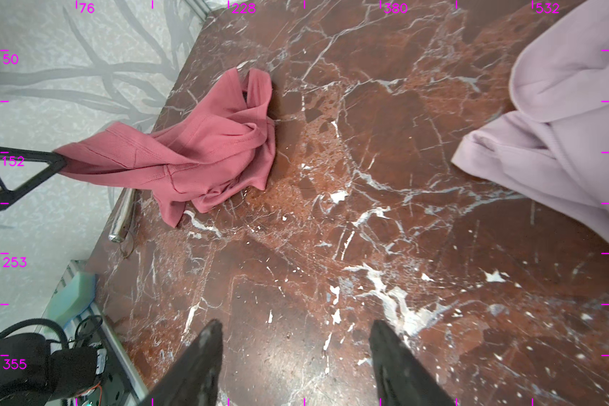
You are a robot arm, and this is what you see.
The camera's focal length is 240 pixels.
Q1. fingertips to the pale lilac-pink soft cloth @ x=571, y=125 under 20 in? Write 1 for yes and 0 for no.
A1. 1

